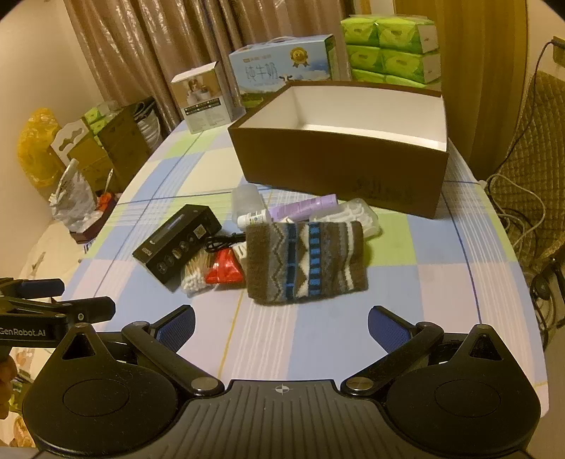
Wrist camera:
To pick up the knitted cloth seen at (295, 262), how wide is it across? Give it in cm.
around 8.8 cm
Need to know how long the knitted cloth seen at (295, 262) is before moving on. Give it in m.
around 0.136 m
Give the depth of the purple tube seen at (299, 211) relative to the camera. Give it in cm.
around 39.2 cm
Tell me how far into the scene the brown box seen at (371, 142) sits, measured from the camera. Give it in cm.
around 30.5 cm
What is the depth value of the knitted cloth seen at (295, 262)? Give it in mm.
around 307 mm
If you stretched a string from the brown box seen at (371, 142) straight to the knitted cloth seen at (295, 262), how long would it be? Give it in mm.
around 179 mm
